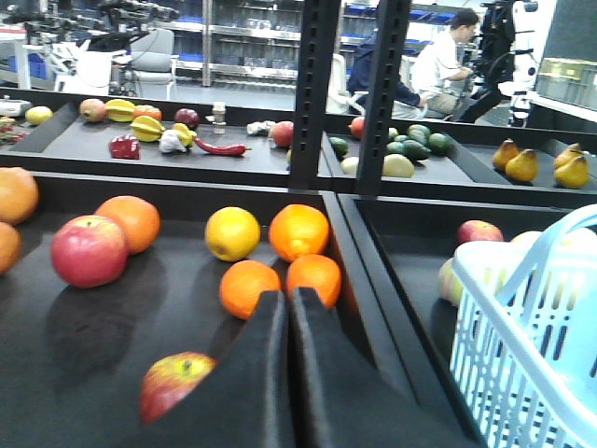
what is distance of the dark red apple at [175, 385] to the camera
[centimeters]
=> Around 37.0 centimetres
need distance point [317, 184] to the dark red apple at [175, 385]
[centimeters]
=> Around 61.9 centimetres
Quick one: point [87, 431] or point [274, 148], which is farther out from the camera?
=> Point [274, 148]
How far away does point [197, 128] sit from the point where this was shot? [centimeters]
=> Around 151.9 centimetres
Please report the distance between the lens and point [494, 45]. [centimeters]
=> Around 242.2 centimetres
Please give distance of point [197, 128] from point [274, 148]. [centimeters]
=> Around 30.3 centimetres
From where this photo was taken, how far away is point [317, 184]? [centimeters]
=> Around 94.1 centimetres
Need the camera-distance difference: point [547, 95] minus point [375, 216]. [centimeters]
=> Around 183.1 centimetres
